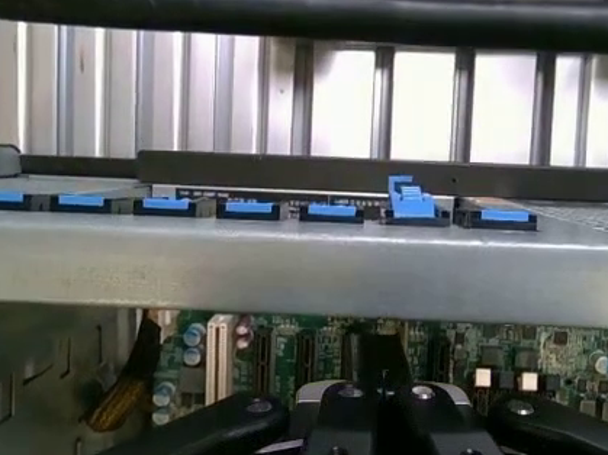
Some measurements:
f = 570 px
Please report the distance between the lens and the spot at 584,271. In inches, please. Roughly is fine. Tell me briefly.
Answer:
The spot at 584,271 is at a depth of 4 inches.
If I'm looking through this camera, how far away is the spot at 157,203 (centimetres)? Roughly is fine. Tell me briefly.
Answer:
In this image, the depth of the spot at 157,203 is roughly 14 centimetres.
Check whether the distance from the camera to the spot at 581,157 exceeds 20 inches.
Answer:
No.
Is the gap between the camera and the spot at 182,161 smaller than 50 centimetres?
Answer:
Yes.
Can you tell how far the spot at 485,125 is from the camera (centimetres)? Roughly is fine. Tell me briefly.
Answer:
Seen from the camera, the spot at 485,125 lies at a depth of 27 centimetres.
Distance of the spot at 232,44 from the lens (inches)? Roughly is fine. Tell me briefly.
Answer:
From the lens, the spot at 232,44 is about 11 inches away.
